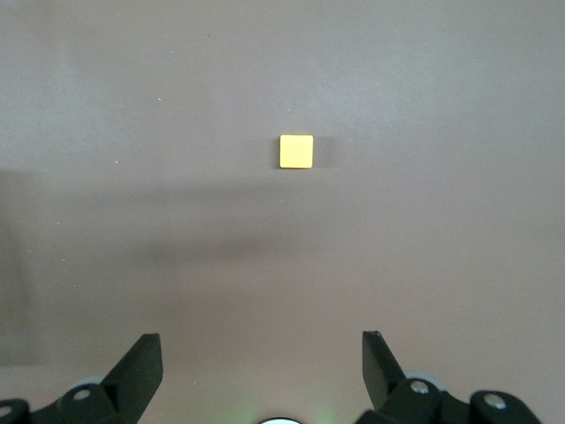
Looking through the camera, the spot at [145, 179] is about 23.5 inches away.
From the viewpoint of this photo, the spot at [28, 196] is 24.1 inches away.
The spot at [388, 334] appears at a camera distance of 25.2 inches.
